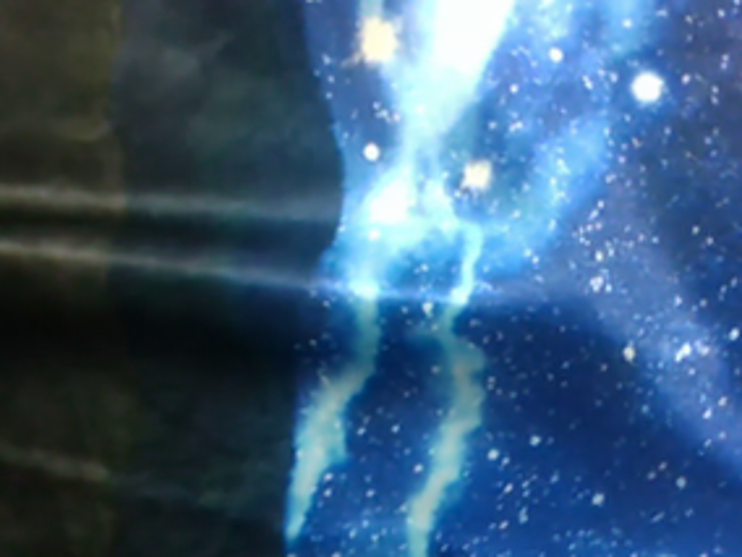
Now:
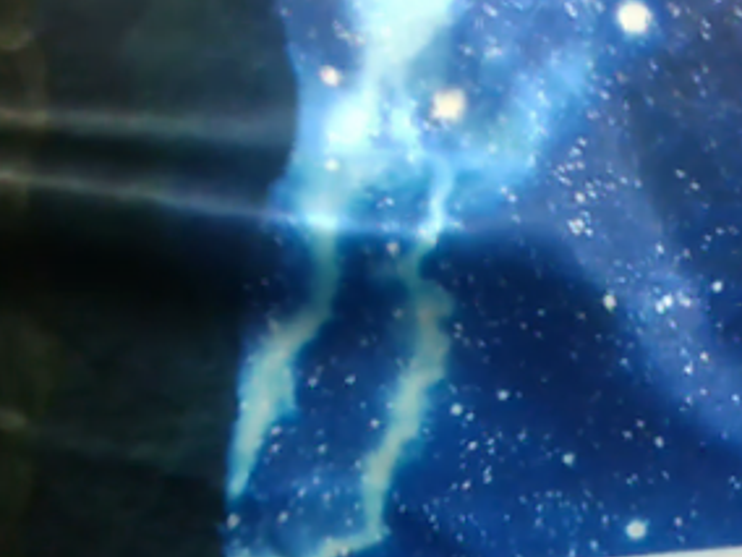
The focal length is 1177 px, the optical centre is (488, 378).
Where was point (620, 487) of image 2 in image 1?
[647, 526]
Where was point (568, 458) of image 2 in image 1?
[597, 499]
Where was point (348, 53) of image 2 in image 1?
[387, 131]
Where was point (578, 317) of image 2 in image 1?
[601, 368]
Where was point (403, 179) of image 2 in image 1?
[437, 246]
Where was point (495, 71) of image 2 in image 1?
[518, 143]
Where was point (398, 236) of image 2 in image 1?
[433, 298]
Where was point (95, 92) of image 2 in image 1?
[163, 176]
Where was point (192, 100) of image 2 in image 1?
[247, 180]
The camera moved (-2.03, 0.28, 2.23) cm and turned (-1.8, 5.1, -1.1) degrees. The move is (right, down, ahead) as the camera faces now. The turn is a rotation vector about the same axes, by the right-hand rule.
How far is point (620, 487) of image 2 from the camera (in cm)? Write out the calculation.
Same point in image 1: (647, 526)
Lens distortion: small
Without the rotation = (647, 526) rotated by (1.8, -5.1, 1.1) degrees = (538, 490)
Disparity in x = 538 - 620 = -82 px
Pixels from centre = 538 - 488 = 50 px
Depth = (focal length * move right - pixels from centre * move ahead) / disparity = (1177 * (-2.03) - 50 * 2.23) / (-82) = (-2389.31 - 111.5) / (-82) = -2500.81 / (-82) = 30.5 cm
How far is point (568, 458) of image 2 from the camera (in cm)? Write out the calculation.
Same point in image 1: (597, 499)
Lens distortion: small
Without the rotation = (597, 499) rotated by (1.8, -5.1, 1.1) degrees = (490, 462)
Disparity in x = 490 - 568 = -78 px
Pixels from centre = 490 - 488 = 2 px
Depth = (focal length * move right - pixels from centre * move ahead) / disparity = (1177 * (-2.03) - 2 * 2.23) / (-78) = (-2389.31 - 4.46) / (-78) = -2393.77 / (-78) = 30.7 cm
